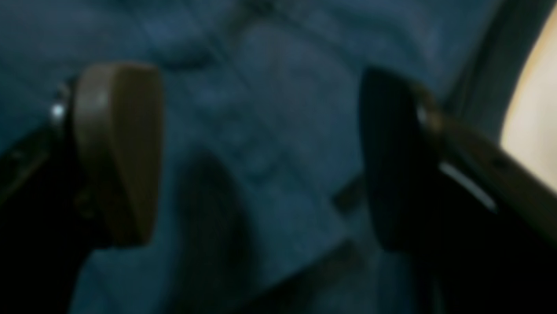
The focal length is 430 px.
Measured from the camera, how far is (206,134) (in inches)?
5.28

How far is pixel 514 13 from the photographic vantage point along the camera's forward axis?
16.3 cm

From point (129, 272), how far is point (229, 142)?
48 mm

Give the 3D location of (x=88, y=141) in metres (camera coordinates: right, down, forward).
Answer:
(-0.033, -0.003, 0.074)

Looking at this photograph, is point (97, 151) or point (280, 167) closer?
point (97, 151)

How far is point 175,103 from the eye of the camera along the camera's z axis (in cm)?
13.3

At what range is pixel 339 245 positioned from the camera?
0.408 ft

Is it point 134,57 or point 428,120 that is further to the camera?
point 134,57

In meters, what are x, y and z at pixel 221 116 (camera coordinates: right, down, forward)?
(-0.018, -0.013, 0.133)

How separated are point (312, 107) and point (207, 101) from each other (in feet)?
0.108

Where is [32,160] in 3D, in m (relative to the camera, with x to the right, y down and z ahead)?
(-0.042, 0.001, 0.072)

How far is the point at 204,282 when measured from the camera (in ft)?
0.431

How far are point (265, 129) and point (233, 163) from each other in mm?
15

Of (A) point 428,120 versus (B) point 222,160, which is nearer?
(A) point 428,120

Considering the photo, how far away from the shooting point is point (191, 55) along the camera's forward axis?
0.130 m

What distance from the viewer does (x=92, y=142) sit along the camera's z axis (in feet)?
0.243

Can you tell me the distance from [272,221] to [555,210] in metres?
0.078

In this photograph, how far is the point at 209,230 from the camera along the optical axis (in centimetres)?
13.3

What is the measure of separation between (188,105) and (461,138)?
0.082 metres

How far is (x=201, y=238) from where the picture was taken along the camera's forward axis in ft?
0.433

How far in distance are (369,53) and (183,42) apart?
6.1cm
